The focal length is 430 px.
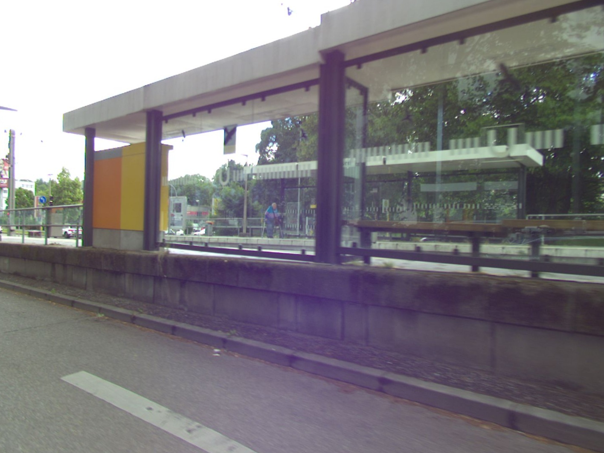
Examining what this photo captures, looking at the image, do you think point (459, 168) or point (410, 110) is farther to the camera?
point (410, 110)

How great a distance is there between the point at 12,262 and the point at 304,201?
27569 mm

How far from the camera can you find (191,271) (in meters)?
5.99

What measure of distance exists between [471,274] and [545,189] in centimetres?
2490

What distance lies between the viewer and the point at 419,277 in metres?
4.03

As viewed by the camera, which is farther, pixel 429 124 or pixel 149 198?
pixel 429 124

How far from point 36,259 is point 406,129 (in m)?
22.1

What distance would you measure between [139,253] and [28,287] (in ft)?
12.9

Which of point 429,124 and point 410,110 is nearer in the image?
point 410,110

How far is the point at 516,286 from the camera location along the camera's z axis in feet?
11.7

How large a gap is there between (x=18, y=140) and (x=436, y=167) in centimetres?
3031

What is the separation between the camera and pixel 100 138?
9352 mm

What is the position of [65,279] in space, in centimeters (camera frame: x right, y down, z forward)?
(-502, 109, 867)

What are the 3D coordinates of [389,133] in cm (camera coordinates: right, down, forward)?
(535, -562, 2676)

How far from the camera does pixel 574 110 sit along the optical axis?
62.2 ft

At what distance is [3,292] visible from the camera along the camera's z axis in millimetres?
8998

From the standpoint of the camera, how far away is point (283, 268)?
16.5ft

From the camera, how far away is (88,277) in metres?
8.07

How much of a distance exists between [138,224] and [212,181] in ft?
6.82

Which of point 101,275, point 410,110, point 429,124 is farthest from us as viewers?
point 429,124

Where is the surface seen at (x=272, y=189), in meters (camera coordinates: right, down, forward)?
(-2.76, -3.30, 38.75)

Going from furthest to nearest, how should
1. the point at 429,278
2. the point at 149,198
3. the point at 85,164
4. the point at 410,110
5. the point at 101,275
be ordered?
the point at 85,164
the point at 101,275
the point at 149,198
the point at 410,110
the point at 429,278

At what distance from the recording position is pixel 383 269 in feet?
14.0
